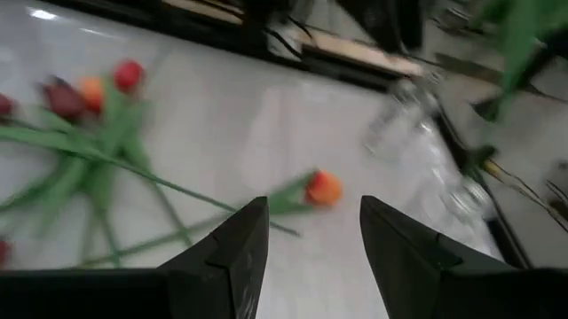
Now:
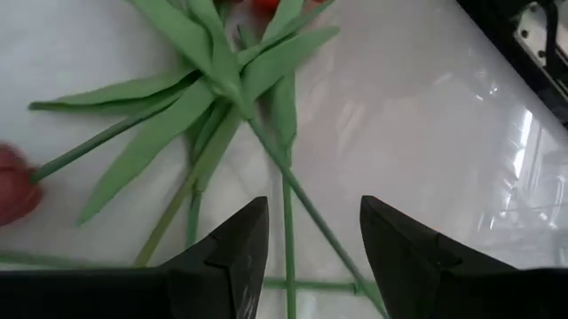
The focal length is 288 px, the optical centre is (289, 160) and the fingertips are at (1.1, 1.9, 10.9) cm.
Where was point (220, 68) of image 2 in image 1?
[80, 144]
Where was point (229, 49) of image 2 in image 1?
[84, 134]
